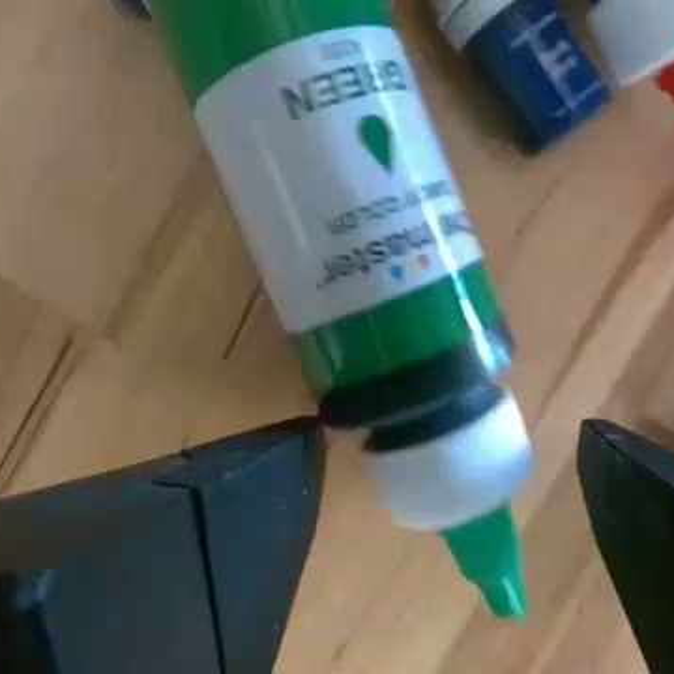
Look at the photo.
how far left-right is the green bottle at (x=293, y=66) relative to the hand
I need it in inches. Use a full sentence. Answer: For the fingers to line up with the green bottle at (x=293, y=66), the hand should shift 1.0 inches to the left.
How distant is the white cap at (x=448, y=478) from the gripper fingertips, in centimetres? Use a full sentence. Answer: The straight-line distance between the gripper tips and the white cap at (x=448, y=478) is 1.5 centimetres.
